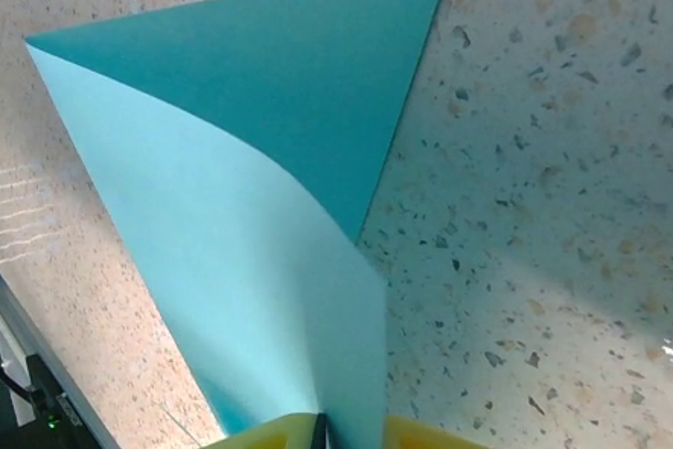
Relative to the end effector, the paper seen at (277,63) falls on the left.
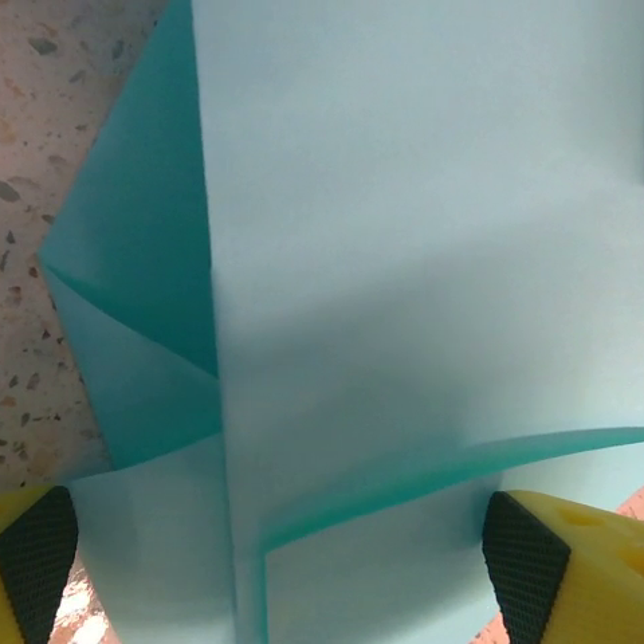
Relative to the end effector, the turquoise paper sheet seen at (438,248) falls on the right.
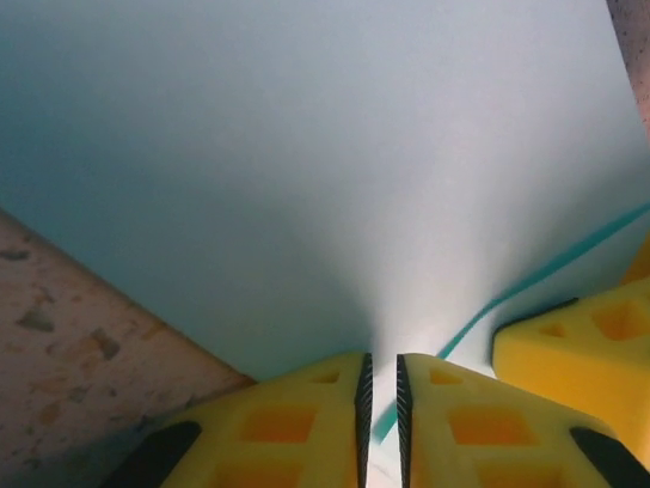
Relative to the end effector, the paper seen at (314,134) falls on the left.
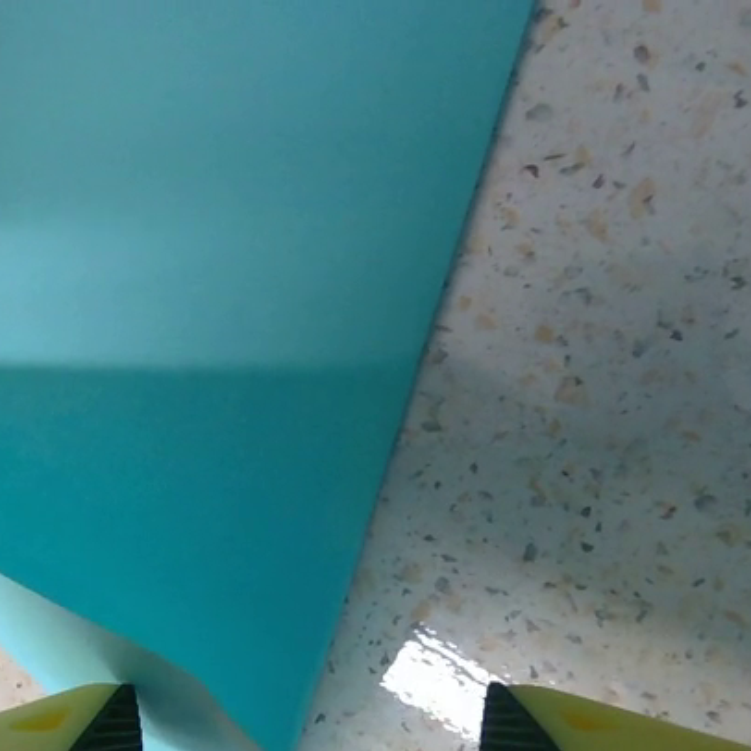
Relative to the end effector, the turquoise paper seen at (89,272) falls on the left.
